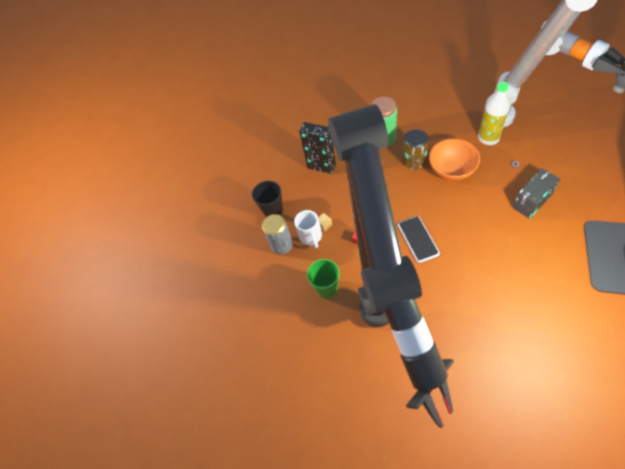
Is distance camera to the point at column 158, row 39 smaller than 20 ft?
Yes
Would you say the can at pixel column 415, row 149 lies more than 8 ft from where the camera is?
No
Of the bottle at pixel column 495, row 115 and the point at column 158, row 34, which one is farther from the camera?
The point at column 158, row 34
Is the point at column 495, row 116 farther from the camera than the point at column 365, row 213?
Yes
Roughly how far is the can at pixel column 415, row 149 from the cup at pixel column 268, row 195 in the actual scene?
Approx. 1.5 ft
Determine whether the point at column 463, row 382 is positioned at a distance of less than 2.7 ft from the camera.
No
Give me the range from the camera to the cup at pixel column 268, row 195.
Approx. 4.6 ft
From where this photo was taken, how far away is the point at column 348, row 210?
Approx. 4.5 ft
